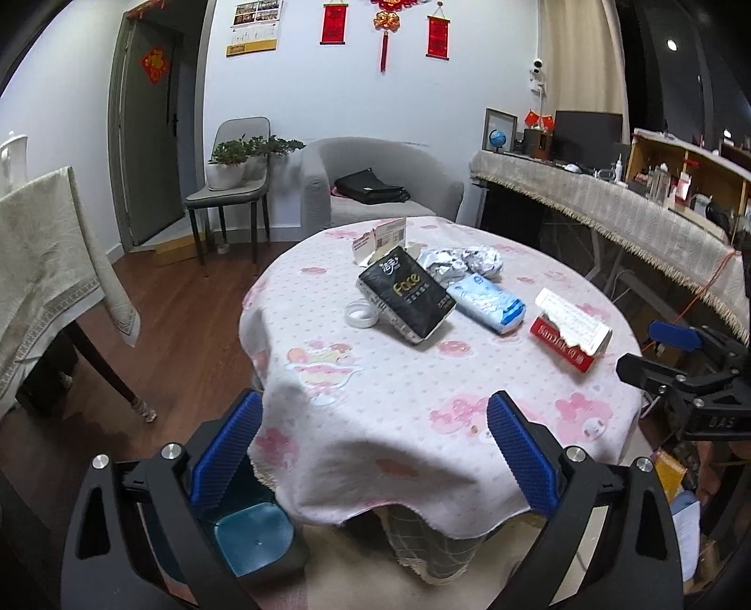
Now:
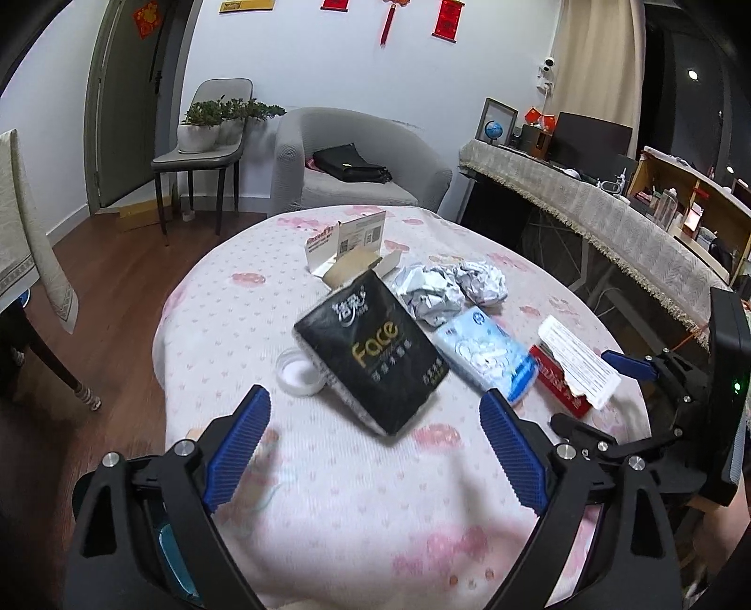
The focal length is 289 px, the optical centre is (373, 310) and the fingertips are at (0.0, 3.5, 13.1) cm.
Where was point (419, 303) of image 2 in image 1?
[435, 274]
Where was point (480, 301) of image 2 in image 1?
[482, 273]
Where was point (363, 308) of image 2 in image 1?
[398, 265]
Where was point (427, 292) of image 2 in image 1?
[439, 265]
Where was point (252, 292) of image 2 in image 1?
[318, 277]
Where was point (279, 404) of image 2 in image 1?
[349, 333]
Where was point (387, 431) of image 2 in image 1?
[419, 336]
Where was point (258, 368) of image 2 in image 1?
[332, 316]
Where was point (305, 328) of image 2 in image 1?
[364, 277]
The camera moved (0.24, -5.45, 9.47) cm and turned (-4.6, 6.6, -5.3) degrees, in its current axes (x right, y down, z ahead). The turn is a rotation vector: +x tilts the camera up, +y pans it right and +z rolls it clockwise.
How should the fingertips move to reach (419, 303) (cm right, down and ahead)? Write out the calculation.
Match in image 1: (435, 274)
Lens distortion: small
Without the rotation = (435, 274) rotated by (4.6, -6.6, 5.3) degrees = (406, 255)
Parallax in y = 255 − 303 = -48 px
Pixels from centre = 255 − 310 = -55 px
Depth = (focal length × move down − pixels from centre × move ahead) ÷ parallax = (289 × (-5.45) − (-55) × 9.47) ÷ (-48) = (-1575.05 − (-520.85)) ÷ (-48) = -1054.2 ÷ (-48) = 22.0 cm
Right of the camera = (x − centre x) × depth ÷ focal length = (419 − 373) × 22.0 ÷ 289 = 3.5 cm
Down from the camera = (y − centre y) × depth ÷ focal length = (303 − 310) × 22.0 ÷ 289 = -0.5 cm
Offset = (right, down, depth) − fingertips = (3.5, -0.5, 22.0) − (0.0, 3.5, 13.1) = (3.5, -4.0, 8.9) cm
Between the fingers? no
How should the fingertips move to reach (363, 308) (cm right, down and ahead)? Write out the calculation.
Match in image 1: (398, 265)
Lens distortion: small
Without the rotation = (398, 265) rotated by (4.6, -6.6, 5.3) degrees = (370, 242)
Parallax in y = 242 − 308 = -66 px
Pixels from centre = 242 − 310 = -68 px
Depth = (focal length × move down − pixels from centre × move ahead) ÷ parallax = (289 × (-5.45) − (-68) × 9.47) ÷ (-66) = (-1575.05 − (-643.96)) ÷ (-66) = -931.09 ÷ (-66) = 14.1 cm
Right of the camera = (x − centre x) × depth ÷ focal length = (363 − 373) × 14.1 ÷ 289 = -0.5 cm
Down from the camera = (y − centre y) × depth ÷ focal length = (308 − 310) × 14.1 ÷ 289 = -0.1 cm
Offset = (right, down, depth) − fingertips = (-0.5, -0.1, 14.1) − (0.0, 3.5, 13.1) = (-0.5, -3.6, 1.0) cm
Between the fingers? no
